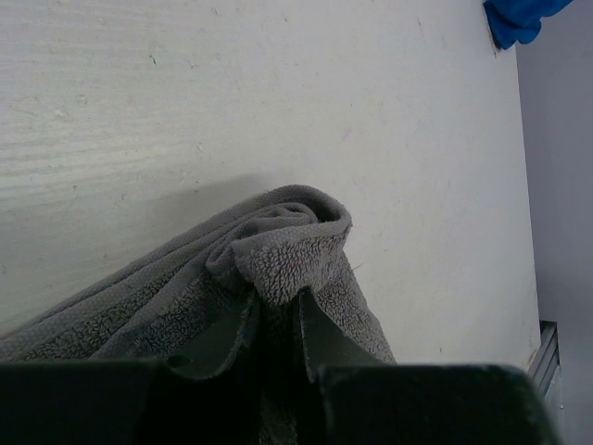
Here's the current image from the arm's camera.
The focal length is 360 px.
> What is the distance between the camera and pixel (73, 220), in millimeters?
~120 mm
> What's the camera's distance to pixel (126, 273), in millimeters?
~131 mm
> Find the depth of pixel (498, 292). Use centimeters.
~40.9 cm
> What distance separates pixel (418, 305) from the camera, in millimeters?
~281 mm
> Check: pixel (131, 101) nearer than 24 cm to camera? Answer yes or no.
yes
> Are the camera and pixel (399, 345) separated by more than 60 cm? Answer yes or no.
no
